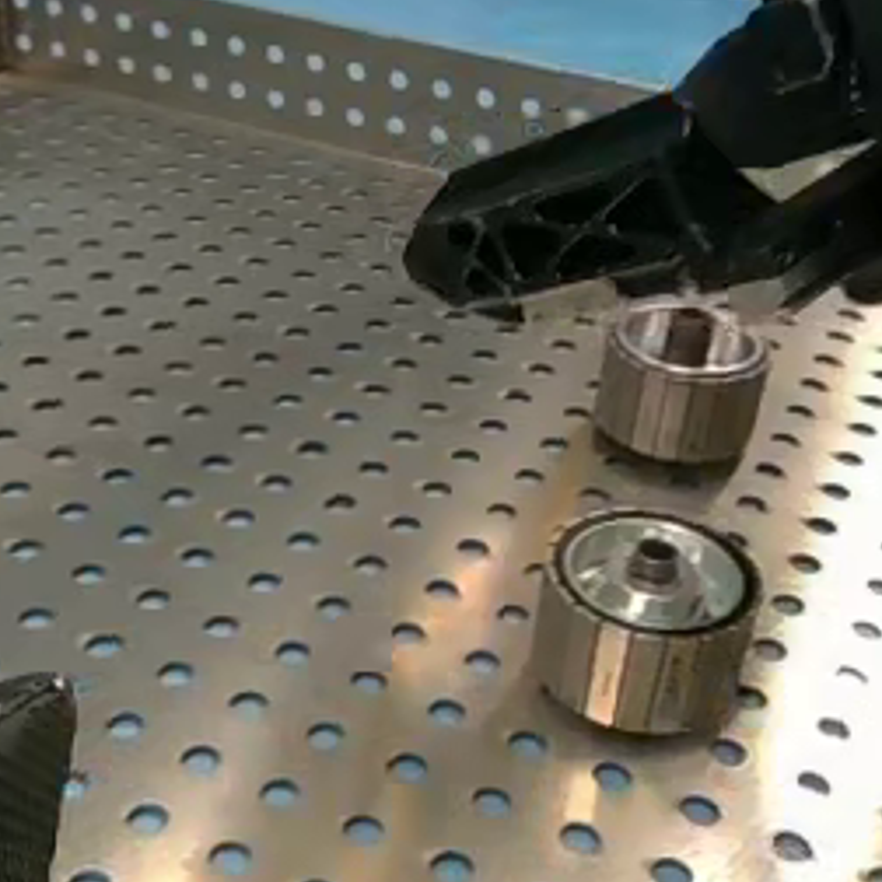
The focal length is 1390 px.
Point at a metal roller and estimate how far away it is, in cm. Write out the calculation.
Position in the image: (645, 593)
Edge pixels: (616, 730), (668, 519)
Apparent span = sqrt((668 - 616)^2 + (730 - 519)^2) = 217 px
True span: about 4.3 cm
Distance from the camera = focal length * true span / apparent span = 1390 * 4.3 / 217 = 27.5 cm
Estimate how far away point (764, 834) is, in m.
0.25
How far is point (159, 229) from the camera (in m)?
0.44
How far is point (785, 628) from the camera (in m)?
0.29
